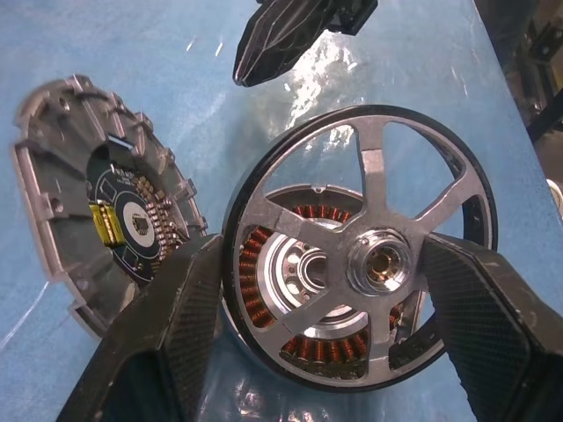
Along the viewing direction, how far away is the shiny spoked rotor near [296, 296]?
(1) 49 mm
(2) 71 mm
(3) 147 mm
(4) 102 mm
3
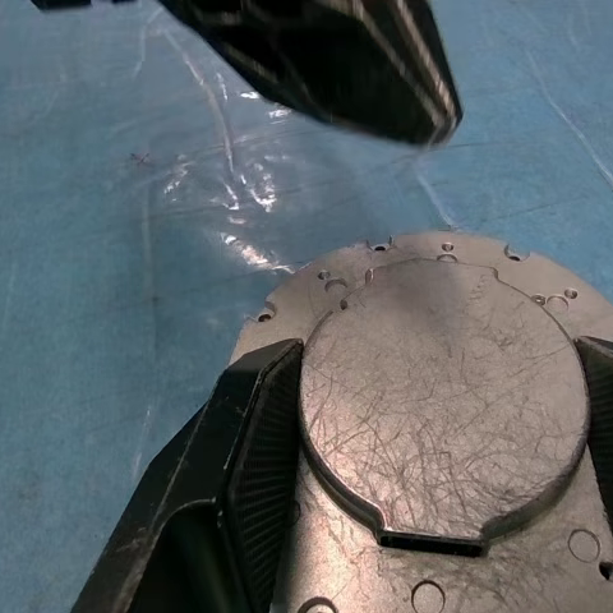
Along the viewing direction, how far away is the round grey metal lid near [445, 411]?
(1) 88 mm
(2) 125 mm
1
